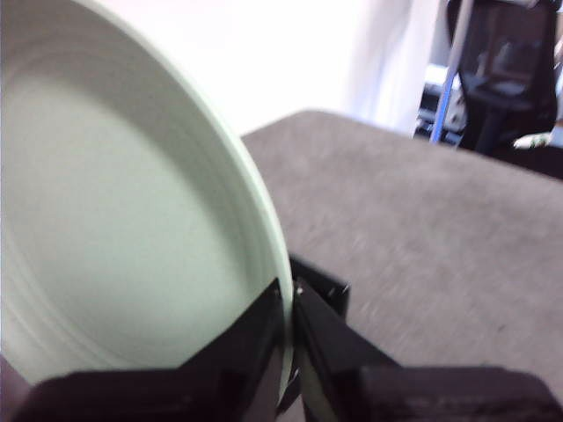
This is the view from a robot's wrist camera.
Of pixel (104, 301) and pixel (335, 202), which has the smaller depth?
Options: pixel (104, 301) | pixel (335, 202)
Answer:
pixel (104, 301)
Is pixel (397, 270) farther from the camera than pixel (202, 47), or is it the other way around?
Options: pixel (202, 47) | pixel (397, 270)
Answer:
pixel (202, 47)
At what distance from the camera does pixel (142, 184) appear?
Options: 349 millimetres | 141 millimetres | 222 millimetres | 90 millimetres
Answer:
141 millimetres
